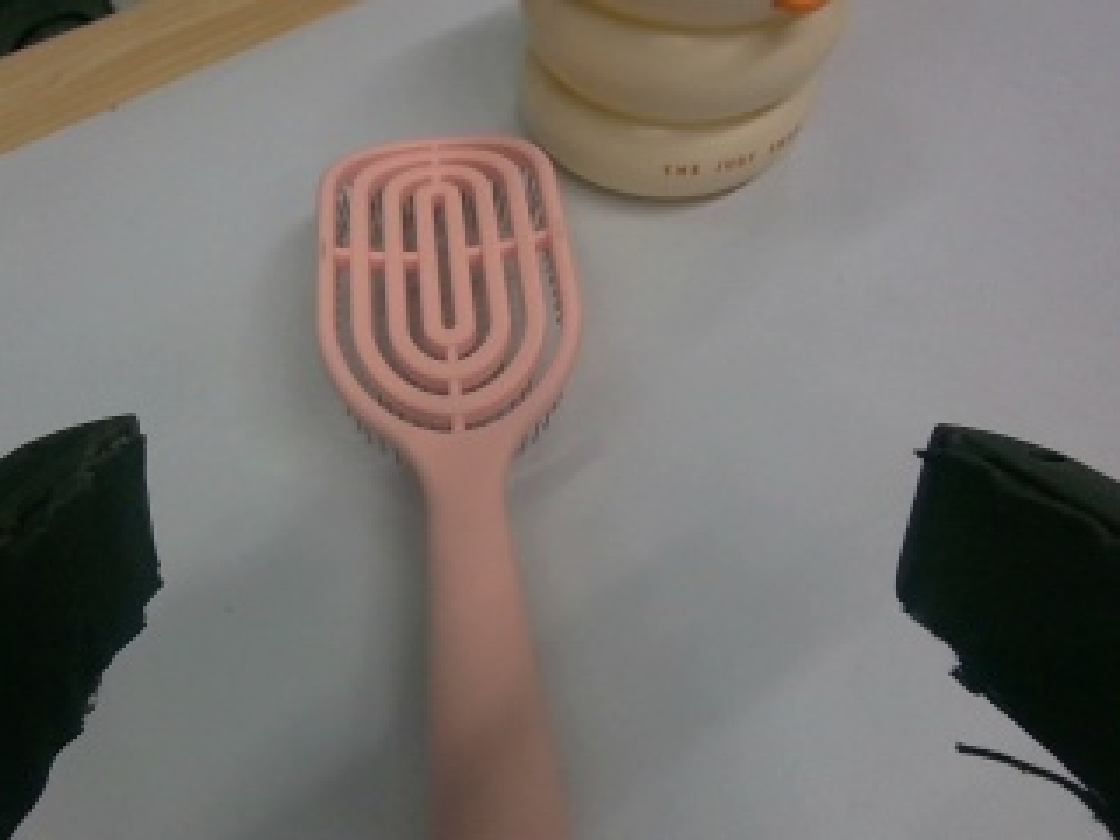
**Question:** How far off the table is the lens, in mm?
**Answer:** 199mm

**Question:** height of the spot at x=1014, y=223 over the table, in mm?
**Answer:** 0mm

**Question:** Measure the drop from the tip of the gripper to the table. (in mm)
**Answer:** 97mm

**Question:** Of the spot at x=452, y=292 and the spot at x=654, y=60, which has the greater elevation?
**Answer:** the spot at x=654, y=60

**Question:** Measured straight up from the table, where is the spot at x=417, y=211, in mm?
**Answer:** 34mm

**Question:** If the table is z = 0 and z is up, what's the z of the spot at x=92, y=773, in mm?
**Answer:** 0mm

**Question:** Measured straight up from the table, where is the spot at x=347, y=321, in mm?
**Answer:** 29mm

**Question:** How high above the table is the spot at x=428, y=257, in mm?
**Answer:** 34mm

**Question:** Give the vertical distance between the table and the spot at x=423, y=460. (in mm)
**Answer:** 24mm

